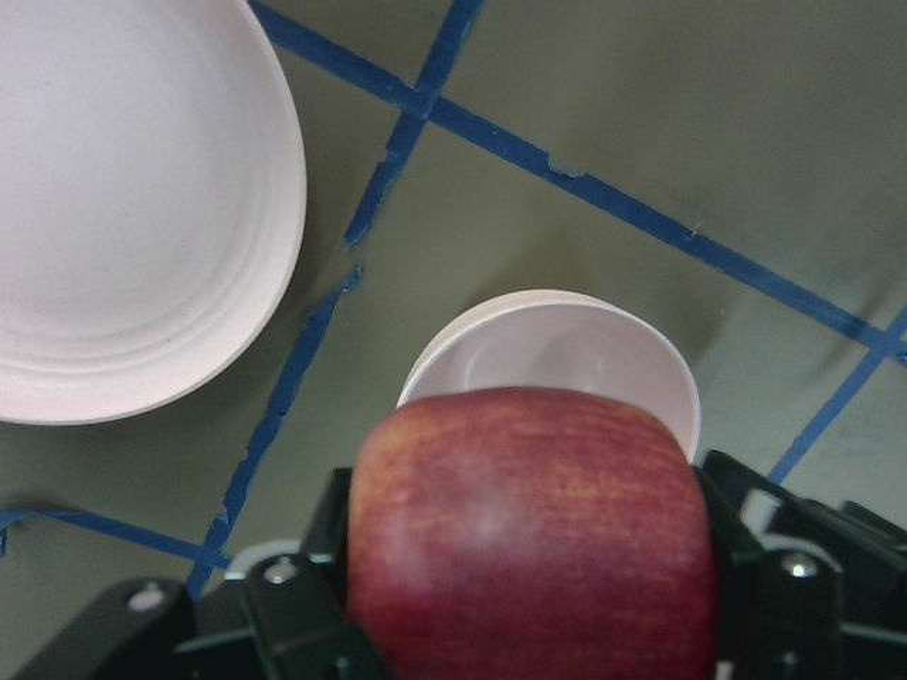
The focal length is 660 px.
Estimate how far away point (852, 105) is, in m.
0.264
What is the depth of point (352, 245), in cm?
26.8
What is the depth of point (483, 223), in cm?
27.0
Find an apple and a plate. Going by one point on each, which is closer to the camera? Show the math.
Apple: at (530, 541), depth ≈ 11.1 cm
Plate: at (152, 187), depth ≈ 24.7 cm
Depths: 11.1 < 24.7
Closer: apple
